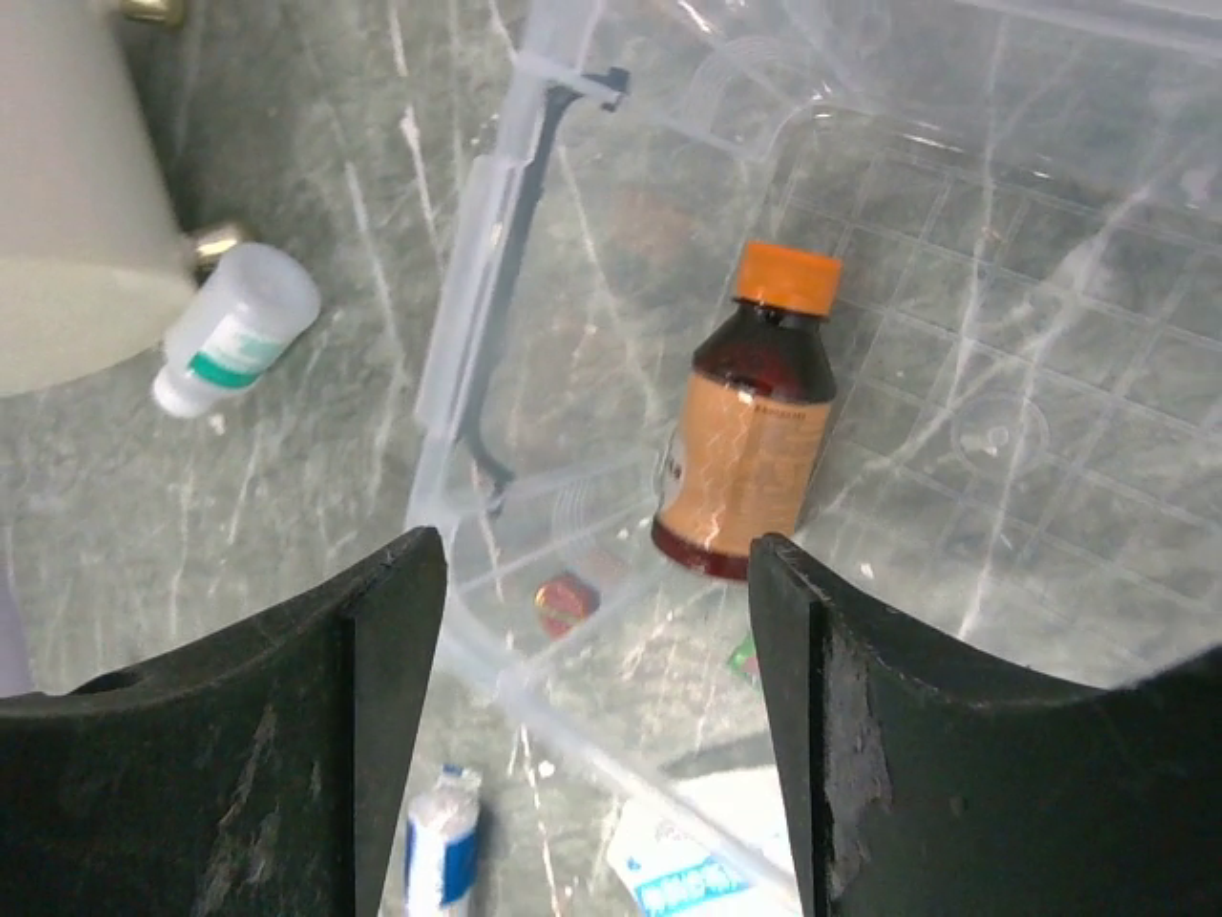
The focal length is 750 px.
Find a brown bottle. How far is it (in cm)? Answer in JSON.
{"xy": [760, 386], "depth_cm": 21.1}
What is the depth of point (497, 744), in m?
0.35
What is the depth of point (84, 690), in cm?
7.2
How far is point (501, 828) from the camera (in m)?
0.36
